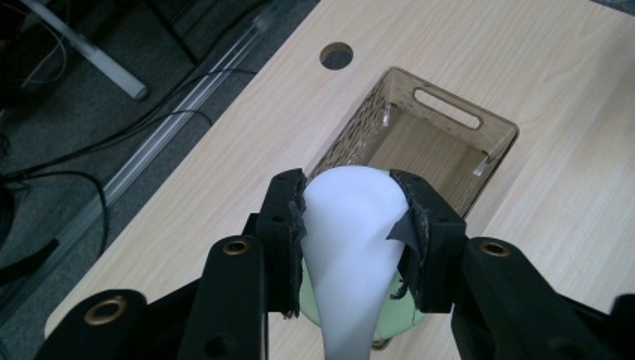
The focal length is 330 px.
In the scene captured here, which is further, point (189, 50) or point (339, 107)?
point (189, 50)

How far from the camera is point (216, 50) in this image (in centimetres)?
132.9

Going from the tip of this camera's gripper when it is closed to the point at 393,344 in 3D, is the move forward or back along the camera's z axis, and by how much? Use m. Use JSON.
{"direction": "forward", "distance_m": 0.243}

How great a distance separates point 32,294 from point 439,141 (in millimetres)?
1451

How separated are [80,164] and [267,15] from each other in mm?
960

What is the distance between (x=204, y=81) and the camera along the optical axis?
1.293 metres

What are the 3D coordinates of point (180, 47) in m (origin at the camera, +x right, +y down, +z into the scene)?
(-0.535, -0.518, 1.261)

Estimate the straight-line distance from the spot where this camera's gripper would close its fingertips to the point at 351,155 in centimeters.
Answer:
31.5

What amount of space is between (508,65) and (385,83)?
0.185 metres

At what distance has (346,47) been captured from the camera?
1.594 ft

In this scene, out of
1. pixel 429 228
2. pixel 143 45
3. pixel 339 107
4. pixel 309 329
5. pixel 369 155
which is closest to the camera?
pixel 429 228

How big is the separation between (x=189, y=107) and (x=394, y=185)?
1312mm

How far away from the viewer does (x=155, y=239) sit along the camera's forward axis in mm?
441

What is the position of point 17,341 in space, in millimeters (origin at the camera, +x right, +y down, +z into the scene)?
(-1023, 547, 1104)

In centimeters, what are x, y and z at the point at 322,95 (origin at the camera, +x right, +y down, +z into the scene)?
(0.7, -12.1, 46.4)

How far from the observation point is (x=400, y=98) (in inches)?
16.59

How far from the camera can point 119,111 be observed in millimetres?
1322

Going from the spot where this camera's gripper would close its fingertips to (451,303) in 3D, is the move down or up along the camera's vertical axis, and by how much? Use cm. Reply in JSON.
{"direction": "down", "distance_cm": 2.4}

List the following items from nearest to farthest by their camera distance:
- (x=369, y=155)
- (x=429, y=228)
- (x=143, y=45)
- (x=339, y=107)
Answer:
1. (x=429, y=228)
2. (x=369, y=155)
3. (x=339, y=107)
4. (x=143, y=45)

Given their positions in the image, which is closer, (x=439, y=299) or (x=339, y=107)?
(x=439, y=299)

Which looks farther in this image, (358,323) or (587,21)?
(587,21)

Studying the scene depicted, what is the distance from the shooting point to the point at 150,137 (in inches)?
49.59

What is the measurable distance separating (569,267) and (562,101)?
204mm

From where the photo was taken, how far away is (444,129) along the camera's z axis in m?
0.413

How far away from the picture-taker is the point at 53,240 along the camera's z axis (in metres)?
1.183

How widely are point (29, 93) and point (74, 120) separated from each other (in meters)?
0.302

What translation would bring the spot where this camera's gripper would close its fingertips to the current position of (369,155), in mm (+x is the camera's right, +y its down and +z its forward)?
(57, -40, 310)
